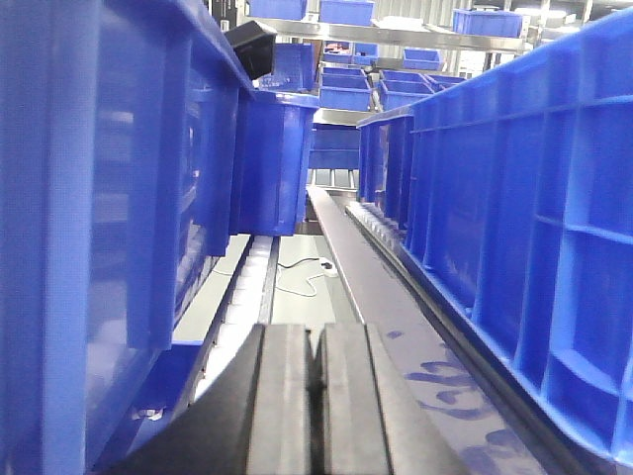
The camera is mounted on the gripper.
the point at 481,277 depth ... 29.4 centimetres
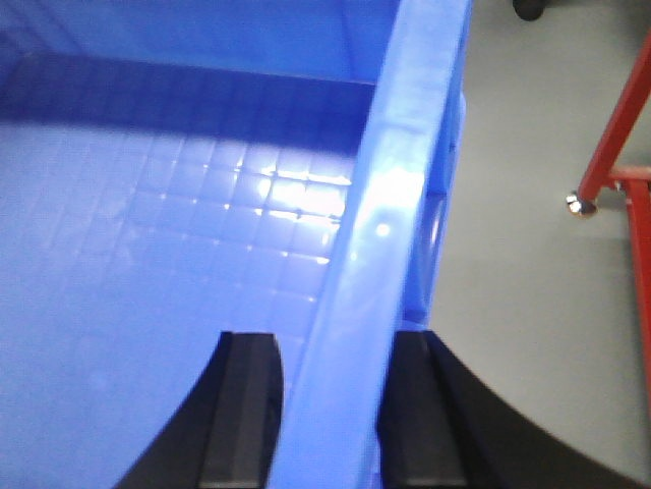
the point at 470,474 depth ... 7.3 centimetres
